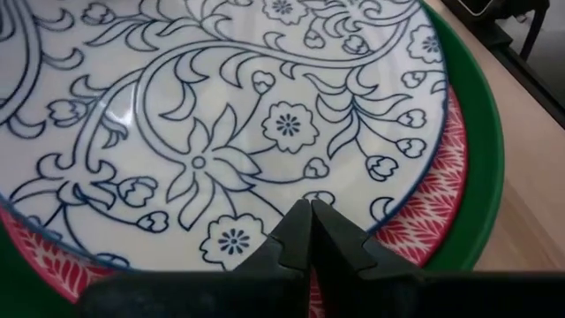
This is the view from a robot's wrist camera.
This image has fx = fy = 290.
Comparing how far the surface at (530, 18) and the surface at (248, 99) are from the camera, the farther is the surface at (530, 18).
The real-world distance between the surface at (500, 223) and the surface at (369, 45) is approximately 10.9 centimetres.
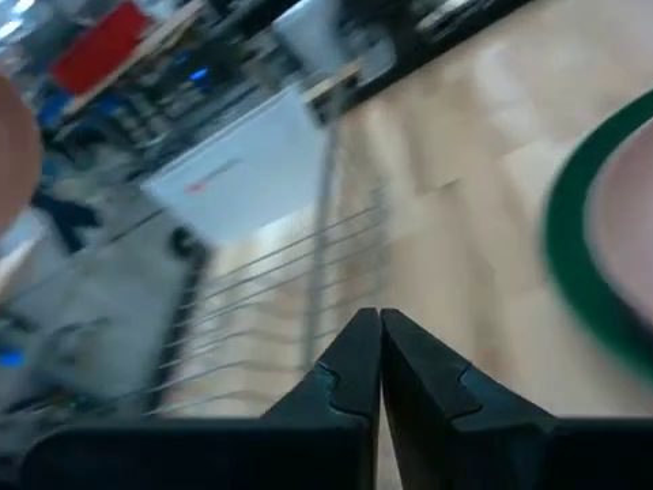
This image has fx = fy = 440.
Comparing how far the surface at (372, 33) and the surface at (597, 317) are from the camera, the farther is the surface at (372, 33).
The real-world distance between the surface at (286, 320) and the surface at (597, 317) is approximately 27.6 centimetres.
